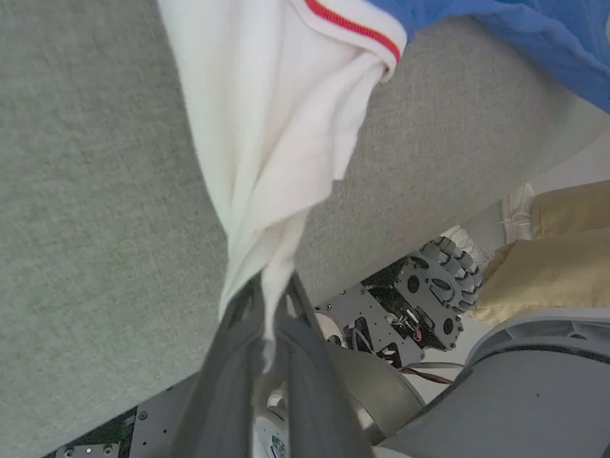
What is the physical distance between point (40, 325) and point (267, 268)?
0.256 feet

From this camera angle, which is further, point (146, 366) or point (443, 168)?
point (443, 168)

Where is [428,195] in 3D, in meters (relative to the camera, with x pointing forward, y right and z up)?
(0.210, 0.071, 0.019)

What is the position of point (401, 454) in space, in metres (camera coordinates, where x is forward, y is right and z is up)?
(0.149, 0.042, -0.097)

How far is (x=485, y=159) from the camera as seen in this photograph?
24.3 centimetres

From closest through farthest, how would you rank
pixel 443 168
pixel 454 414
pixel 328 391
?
1. pixel 328 391
2. pixel 454 414
3. pixel 443 168

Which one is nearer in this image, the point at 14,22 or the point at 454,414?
the point at 14,22

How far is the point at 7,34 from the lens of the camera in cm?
8.5

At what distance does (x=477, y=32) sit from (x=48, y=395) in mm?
274

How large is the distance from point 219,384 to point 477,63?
0.751ft

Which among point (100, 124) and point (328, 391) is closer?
point (328, 391)

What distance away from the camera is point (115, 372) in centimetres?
12.8

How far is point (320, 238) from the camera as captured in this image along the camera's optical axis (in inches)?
6.53

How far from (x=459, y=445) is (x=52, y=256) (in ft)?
0.580

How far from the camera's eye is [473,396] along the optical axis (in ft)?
0.610

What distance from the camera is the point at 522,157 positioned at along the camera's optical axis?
11.11 inches

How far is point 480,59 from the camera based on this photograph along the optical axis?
0.712 feet

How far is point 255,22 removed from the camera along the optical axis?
104 mm

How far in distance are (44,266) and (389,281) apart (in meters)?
0.418

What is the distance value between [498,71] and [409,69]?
0.306 feet

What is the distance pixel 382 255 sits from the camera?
0.200m

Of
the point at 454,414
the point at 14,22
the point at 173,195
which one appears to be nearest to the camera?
the point at 14,22

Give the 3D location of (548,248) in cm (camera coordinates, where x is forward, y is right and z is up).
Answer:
(60.1, 40.4, -3.2)
